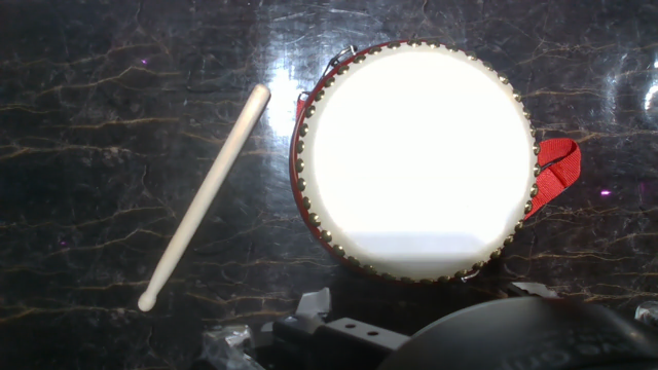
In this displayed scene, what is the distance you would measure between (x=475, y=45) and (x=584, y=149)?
0.446ft

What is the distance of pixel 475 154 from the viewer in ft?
1.02

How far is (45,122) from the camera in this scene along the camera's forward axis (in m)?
0.42

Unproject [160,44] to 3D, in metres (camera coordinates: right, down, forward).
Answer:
(-0.158, -0.130, 0.422)

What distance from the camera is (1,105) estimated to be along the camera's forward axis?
1.393ft

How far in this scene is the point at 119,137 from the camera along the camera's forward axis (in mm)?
425

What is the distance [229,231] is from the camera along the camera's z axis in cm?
42.6

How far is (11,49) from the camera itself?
423 mm

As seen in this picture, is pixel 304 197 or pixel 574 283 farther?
pixel 574 283

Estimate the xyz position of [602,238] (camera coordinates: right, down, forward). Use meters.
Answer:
(0.242, 0.046, 0.424)

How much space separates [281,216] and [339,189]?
12.7cm

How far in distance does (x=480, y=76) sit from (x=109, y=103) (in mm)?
322

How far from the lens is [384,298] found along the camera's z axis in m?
0.43

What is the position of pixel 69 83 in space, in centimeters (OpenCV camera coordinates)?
(-24.2, -9.5, 42.4)

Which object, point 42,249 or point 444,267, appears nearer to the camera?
point 444,267

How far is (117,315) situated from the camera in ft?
1.41

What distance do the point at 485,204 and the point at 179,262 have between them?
0.28m

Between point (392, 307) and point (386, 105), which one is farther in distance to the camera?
point (392, 307)

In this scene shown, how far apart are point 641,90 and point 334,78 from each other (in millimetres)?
294

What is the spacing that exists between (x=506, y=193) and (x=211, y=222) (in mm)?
256

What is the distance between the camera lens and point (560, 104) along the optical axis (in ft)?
1.38
